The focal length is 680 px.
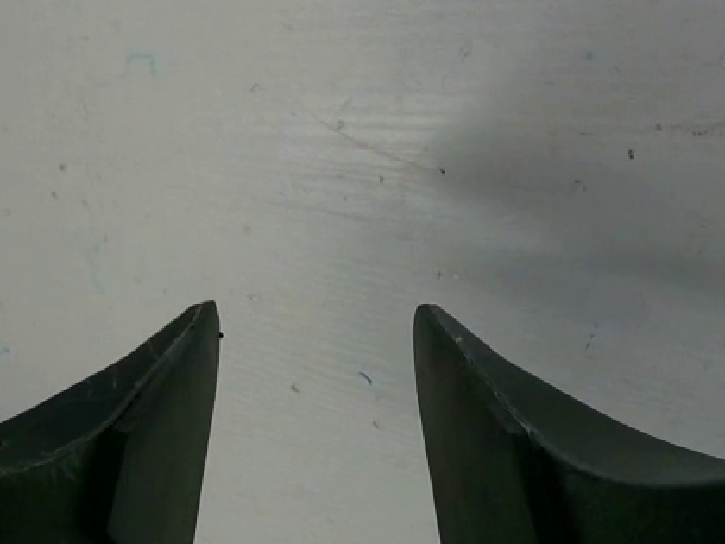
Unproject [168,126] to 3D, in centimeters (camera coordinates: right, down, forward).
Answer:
(-6.4, -4.8, 21.9)

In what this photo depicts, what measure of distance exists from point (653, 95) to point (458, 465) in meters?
0.094

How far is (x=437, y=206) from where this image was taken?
0.186m

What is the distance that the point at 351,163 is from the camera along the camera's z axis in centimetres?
19.3

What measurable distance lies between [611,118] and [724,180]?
0.027 m

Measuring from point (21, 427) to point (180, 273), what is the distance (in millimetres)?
169

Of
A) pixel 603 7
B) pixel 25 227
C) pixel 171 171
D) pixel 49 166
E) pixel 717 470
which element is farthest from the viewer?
pixel 25 227

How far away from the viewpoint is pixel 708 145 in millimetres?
149

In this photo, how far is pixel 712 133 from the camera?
0.148 meters

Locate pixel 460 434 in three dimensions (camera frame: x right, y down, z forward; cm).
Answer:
(1.5, 2.5, 10.8)

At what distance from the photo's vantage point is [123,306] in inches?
10.61

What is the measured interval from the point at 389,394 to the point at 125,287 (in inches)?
4.55

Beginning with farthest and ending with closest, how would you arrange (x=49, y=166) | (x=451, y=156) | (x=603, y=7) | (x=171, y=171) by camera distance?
(x=49, y=166) → (x=171, y=171) → (x=451, y=156) → (x=603, y=7)

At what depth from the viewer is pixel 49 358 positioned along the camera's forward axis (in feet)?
1.029

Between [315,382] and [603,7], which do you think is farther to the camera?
[315,382]

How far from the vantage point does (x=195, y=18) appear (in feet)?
0.644

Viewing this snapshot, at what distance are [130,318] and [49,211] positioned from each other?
5.5cm

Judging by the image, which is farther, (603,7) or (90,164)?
(90,164)

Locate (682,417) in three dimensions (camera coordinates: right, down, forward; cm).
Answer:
(8.1, 3.7, 17.8)

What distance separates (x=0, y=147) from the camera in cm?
26.7

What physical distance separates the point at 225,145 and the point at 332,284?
5.5 centimetres

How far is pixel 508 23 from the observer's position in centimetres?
15.7

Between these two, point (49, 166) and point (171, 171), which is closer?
point (171, 171)
